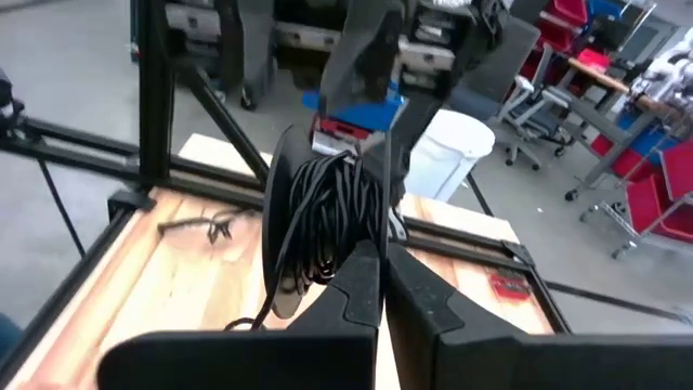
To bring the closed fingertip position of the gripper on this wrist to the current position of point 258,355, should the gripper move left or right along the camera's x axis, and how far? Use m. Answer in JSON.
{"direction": "left", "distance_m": 0.020}

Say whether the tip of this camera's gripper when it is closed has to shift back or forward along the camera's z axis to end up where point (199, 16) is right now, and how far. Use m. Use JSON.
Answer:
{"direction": "forward", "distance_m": 0.089}

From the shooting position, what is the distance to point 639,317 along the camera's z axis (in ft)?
7.00

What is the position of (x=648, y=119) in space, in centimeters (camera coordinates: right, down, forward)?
(236.6, -61.1, 273.6)

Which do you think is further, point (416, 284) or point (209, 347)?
point (416, 284)

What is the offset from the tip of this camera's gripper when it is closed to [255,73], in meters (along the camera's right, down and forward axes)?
(-0.050, -0.070, 0.037)

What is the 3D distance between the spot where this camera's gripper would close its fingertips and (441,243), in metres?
0.60

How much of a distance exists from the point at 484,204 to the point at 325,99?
2660 millimetres

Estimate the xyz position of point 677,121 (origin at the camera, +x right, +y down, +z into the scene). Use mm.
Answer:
(2461, -563, 2597)

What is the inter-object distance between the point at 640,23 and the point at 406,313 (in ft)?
18.23

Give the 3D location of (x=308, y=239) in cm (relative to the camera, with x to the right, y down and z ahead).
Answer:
(-1.3, 1.4, 11.3)

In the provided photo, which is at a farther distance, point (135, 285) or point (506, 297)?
point (506, 297)

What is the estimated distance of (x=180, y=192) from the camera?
1.880 ft

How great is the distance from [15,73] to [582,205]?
13.886ft

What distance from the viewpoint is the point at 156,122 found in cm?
49.5

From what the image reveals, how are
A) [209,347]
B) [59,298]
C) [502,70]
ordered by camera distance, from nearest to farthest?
[209,347] < [59,298] < [502,70]

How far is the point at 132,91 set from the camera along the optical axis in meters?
2.10

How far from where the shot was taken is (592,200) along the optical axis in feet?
10.87

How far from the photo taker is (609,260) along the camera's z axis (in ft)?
8.44

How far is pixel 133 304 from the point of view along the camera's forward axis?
41.0cm

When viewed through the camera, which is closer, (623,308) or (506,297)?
(506,297)

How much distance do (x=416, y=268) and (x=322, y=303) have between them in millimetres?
29

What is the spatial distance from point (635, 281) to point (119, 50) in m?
3.99

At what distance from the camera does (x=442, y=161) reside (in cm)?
174.3

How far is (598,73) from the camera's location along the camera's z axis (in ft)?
10.88

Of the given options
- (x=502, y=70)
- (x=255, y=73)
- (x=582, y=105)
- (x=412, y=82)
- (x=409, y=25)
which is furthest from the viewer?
(x=582, y=105)

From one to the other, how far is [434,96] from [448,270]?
0.49 meters
